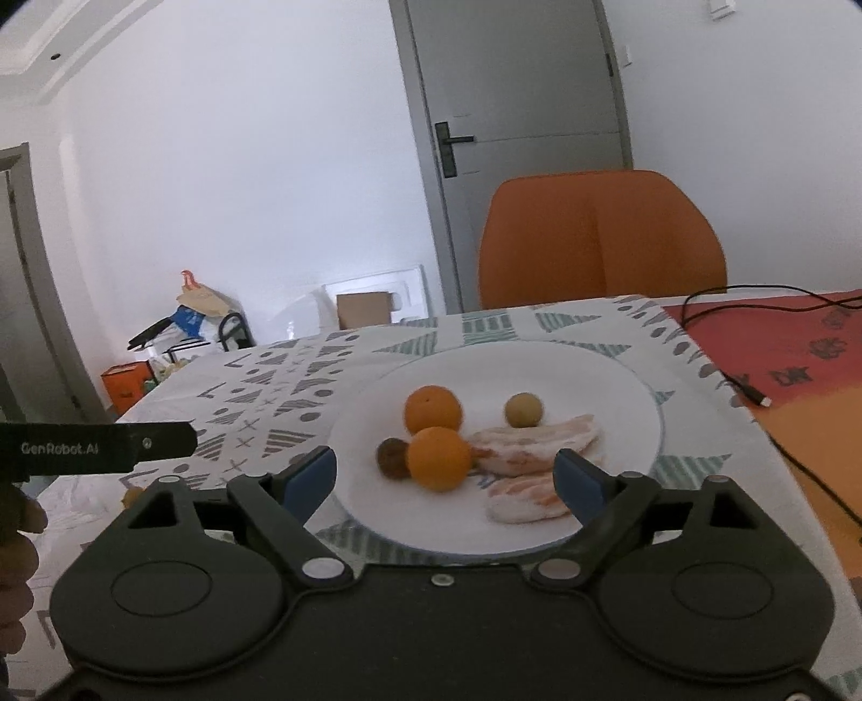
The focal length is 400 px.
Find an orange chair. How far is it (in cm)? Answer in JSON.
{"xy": [601, 237], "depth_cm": 70.2}
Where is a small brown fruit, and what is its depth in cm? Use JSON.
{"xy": [393, 458], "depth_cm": 24.3}
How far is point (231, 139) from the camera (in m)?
1.463
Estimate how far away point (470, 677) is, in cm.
3.6
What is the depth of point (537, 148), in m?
1.440
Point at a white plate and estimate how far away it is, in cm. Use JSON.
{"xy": [598, 377], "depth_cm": 26.8}
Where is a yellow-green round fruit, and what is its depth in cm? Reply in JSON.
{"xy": [522, 409], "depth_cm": 26.6}
